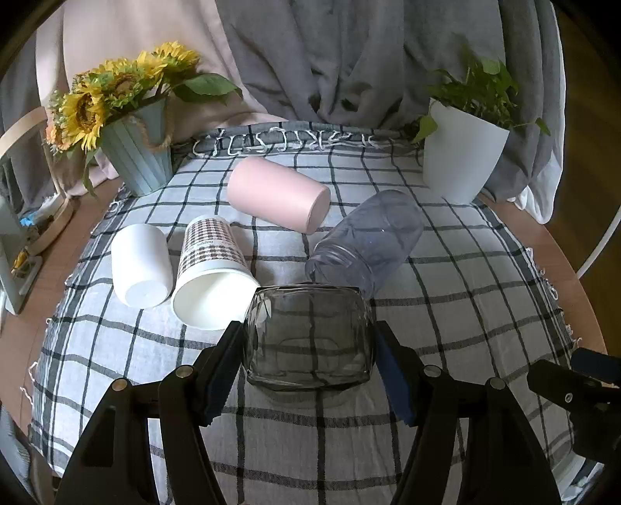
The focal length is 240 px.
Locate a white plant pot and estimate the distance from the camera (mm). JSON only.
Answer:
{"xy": [458, 155], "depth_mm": 277}

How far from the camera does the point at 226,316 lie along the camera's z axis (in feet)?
0.647

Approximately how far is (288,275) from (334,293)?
0.433ft

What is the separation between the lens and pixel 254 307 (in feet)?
0.353

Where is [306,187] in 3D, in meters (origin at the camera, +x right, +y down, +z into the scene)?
(-0.001, -0.081, 0.244)

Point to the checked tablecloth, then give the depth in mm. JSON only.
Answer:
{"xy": [446, 349], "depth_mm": 183}

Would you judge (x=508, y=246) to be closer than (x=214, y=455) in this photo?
No

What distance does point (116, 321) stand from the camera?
0.636 ft

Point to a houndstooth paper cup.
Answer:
(211, 279)

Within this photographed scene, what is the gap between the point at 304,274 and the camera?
23.8 centimetres

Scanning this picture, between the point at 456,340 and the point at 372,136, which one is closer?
the point at 456,340

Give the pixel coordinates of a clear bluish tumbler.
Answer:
(368, 241)

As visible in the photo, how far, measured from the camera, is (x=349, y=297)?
10.8 cm

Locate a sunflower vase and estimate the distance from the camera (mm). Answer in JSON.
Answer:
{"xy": [137, 155], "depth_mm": 290}

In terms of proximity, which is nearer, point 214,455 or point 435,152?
point 214,455

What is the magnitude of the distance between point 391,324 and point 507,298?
16.8 cm

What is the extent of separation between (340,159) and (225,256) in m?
0.332

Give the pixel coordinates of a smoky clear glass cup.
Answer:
(308, 338)

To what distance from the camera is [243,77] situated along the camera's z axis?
1.257ft

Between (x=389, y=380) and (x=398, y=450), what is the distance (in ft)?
0.373

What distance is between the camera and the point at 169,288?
0.204m

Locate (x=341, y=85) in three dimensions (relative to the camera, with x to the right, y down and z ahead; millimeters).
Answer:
(64, -342, 360)

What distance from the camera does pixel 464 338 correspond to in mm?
188
